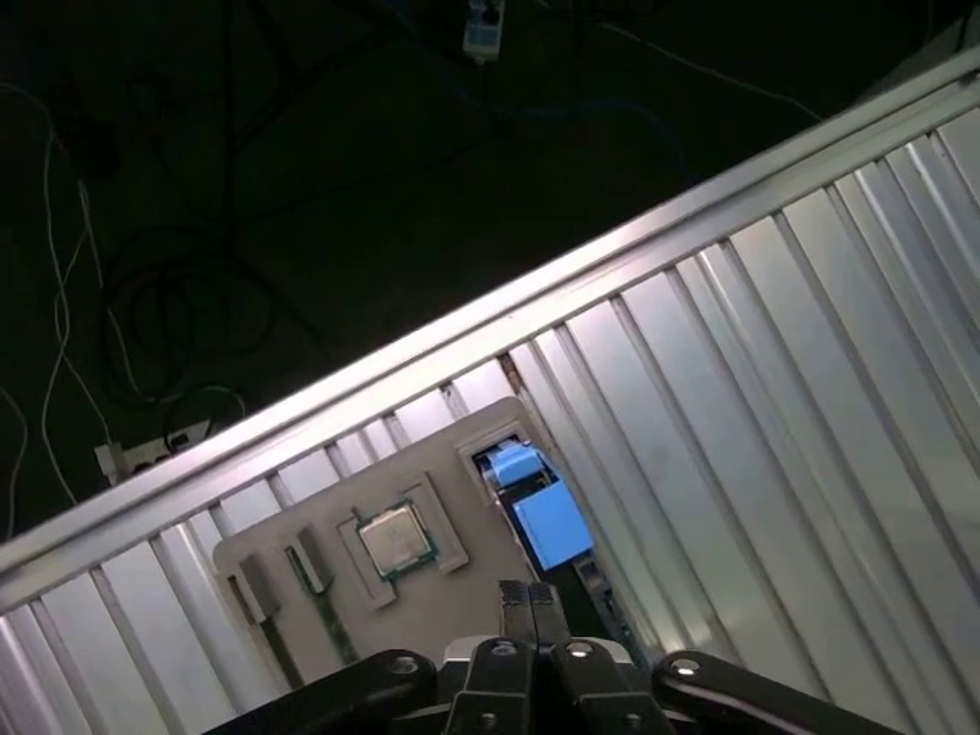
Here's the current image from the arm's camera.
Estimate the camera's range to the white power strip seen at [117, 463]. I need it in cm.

113.4

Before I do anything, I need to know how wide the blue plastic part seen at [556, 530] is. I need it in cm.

2.0

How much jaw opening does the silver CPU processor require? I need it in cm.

3.3

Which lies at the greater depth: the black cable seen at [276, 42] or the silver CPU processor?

black cable

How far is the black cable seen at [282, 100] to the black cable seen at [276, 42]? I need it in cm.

12.0

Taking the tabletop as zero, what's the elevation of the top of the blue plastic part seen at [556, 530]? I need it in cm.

16.1

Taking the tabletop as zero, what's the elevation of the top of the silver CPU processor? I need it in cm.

2.0

